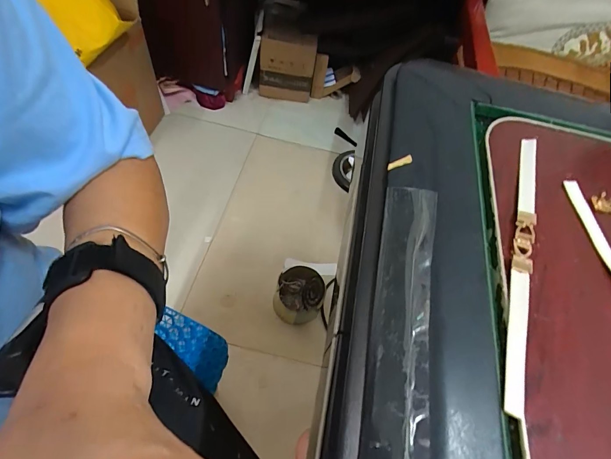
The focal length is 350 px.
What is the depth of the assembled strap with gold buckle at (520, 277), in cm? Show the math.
Opposite edges: (531, 138), (513, 417)
Actual span ≈ 18.6 cm
Apparent span = sqrt((531 - 513)^2 + (417 - 138)^2) = 280 px
Distance = focal length * actual span / apparent span = 350 * 18.6 / 280 = 23.3 cm
